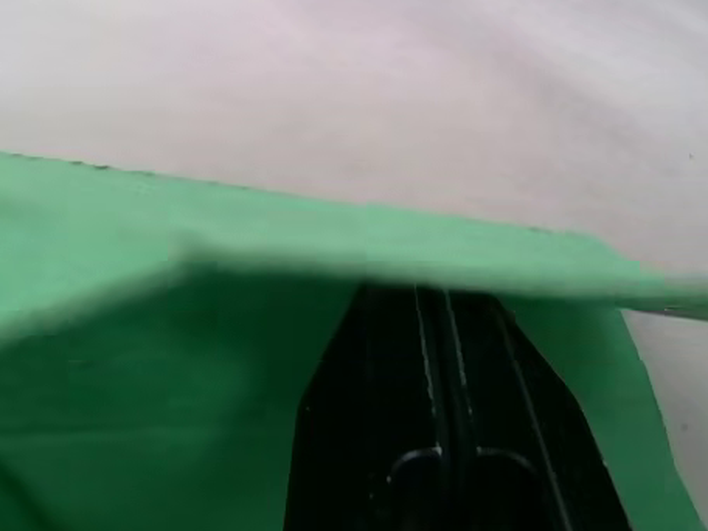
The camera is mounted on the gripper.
Identify the one closer to the camera: point <531, 384> or point <22, 451>. -> point <531, 384>
Is point <382, 399> at less than 14 cm from the camera? -> yes
Camera distance of point <11, 513>? -> 9.1 cm
Quick one: depth of point <416, 343>? -> 6.8 cm
Along the viewing direction, how far away is point <392, 300>? -> 7.4 cm
In this photo, does point <486, 392> lie less than 5 cm from the point the shot was taken from? -> no
